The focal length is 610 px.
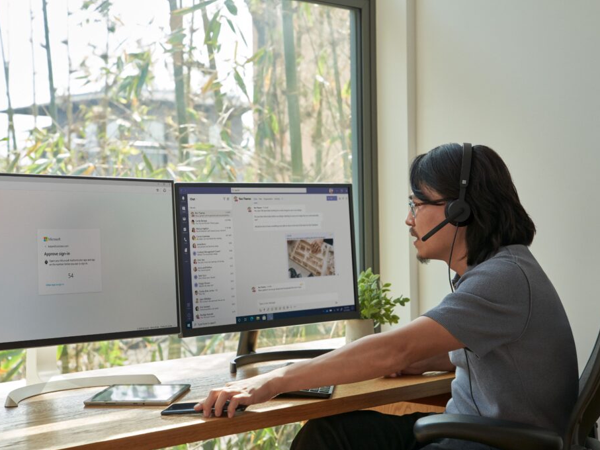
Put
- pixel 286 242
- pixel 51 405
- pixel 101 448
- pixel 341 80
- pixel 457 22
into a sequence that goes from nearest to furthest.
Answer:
pixel 101 448, pixel 51 405, pixel 286 242, pixel 457 22, pixel 341 80

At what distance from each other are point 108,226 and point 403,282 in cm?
115

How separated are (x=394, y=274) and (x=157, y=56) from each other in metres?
1.17

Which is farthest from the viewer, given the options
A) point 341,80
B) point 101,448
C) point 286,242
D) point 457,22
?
point 341,80

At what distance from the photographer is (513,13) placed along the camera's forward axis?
188 centimetres

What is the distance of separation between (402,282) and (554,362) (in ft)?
3.43

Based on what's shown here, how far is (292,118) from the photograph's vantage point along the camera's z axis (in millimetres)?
2362

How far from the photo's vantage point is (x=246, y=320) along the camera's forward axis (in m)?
1.70

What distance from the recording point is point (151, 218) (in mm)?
1641

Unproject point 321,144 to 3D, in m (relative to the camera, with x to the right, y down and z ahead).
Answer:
(0.08, -0.32, 2.42)

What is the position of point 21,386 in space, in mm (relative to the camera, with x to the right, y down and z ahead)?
(-694, 403, 1540)

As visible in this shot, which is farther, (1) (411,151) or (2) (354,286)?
(1) (411,151)

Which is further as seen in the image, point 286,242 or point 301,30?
point 301,30

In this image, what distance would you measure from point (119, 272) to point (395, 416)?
0.81 metres

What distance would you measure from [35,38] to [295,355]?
4.10 ft

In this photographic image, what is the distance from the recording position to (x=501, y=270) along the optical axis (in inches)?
50.2

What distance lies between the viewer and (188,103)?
84.8 inches

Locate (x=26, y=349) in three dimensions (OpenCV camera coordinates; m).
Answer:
(-0.68, 0.31, 1.55)

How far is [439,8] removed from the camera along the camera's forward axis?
217 cm

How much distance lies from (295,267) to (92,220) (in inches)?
22.3

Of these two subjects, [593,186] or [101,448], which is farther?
[593,186]

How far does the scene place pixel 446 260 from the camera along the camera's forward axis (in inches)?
59.8

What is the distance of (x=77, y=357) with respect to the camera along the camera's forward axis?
1.97 meters
